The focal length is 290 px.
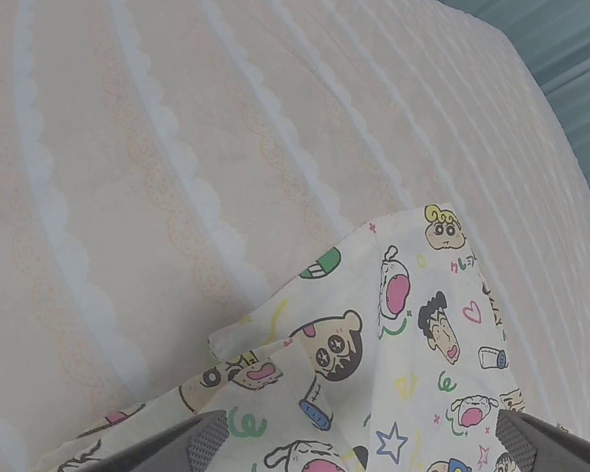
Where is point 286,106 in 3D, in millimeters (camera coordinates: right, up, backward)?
(-9, 101, -220)

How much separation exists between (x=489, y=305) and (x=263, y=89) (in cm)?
29.1

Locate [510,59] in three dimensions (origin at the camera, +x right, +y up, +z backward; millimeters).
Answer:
(626, 585, -669)

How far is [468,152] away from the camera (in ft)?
1.054

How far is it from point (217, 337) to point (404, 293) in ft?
0.448

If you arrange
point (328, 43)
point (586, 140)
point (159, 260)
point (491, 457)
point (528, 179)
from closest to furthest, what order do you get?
point (159, 260) < point (491, 457) < point (328, 43) < point (528, 179) < point (586, 140)

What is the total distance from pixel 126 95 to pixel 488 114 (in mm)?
497

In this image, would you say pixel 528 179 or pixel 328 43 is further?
pixel 528 179

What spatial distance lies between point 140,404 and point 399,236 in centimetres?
20.5

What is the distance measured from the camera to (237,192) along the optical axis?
0.180 m

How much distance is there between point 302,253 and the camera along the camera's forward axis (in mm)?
183

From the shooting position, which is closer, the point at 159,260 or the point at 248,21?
the point at 159,260

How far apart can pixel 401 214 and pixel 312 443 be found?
18.5 centimetres

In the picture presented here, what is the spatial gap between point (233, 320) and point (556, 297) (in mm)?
484

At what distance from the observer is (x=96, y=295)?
13.0 centimetres

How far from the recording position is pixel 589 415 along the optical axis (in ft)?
0.970

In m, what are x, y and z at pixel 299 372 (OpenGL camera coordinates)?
(0.000, -0.070, -0.138)

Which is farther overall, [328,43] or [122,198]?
[328,43]

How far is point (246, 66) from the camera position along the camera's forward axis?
0.717 feet

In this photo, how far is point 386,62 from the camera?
308 millimetres

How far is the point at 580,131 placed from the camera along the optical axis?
882 mm

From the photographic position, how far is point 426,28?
1.373ft

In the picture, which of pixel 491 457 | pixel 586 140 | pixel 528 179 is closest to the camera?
pixel 491 457
